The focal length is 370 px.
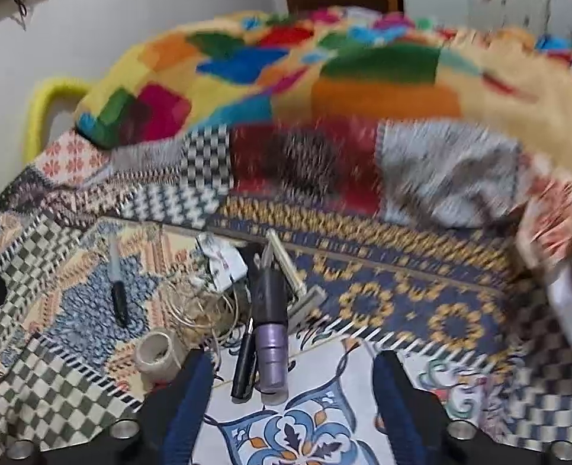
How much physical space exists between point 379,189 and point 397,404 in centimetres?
34.3

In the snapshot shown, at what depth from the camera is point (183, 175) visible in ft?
1.773

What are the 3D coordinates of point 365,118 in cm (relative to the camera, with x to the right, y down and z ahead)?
(9.3, -13.6, 40.9)

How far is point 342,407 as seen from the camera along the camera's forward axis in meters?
0.217

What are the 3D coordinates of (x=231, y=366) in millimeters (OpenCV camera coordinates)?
(-40, 97, 252)

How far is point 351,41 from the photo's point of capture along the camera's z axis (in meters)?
0.755

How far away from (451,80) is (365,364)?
37.3cm

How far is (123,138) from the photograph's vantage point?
0.651m

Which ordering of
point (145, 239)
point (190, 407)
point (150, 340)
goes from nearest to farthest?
point (190, 407)
point (150, 340)
point (145, 239)

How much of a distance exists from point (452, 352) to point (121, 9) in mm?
1768

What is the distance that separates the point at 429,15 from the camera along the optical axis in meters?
1.575

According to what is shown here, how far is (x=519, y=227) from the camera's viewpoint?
0.320 m

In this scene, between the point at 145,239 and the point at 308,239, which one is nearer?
the point at 308,239

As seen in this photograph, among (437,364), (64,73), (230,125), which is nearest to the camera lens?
(437,364)

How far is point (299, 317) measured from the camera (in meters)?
0.272

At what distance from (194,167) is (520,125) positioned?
44.2 centimetres

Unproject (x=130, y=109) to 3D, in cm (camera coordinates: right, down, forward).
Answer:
(-30.5, -24.9, 65.0)

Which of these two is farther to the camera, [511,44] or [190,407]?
[511,44]

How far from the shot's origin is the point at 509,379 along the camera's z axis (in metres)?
0.244

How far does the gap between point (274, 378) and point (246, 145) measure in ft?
1.086

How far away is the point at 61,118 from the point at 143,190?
1.099 meters

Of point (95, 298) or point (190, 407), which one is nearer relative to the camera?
point (190, 407)

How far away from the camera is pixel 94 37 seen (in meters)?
1.235
